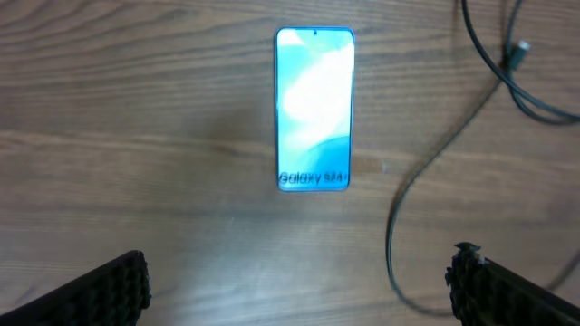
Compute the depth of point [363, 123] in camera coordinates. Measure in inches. Point [363, 123] sits 11.9 inches from the camera.
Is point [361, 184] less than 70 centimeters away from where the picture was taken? yes
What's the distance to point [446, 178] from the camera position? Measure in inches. The range from the camera to point [446, 178] is 12.7 inches.
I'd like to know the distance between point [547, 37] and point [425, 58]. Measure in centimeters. A string stretched from point [547, 37] to point [425, 58] would measure 13.2 centimeters.
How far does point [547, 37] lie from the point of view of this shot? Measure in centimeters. The depth of point [547, 37] is 30.1 centimeters.
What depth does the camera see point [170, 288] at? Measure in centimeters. From the viewpoint of this photo, point [170, 288] is 32.0 centimeters away.
